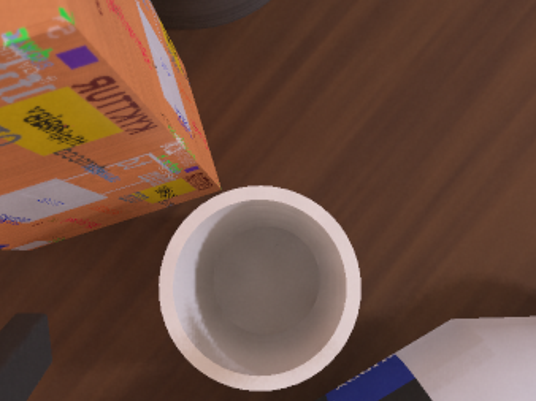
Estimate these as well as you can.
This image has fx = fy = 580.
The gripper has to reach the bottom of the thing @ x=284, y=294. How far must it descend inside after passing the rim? ~4.9 cm
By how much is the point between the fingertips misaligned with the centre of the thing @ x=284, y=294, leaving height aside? ~1.5 cm
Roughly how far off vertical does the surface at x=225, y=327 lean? ~7 deg
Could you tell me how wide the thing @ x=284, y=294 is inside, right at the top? ~4.2 cm
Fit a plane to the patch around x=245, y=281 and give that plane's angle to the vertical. ~90 deg
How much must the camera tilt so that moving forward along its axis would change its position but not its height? ~84 deg
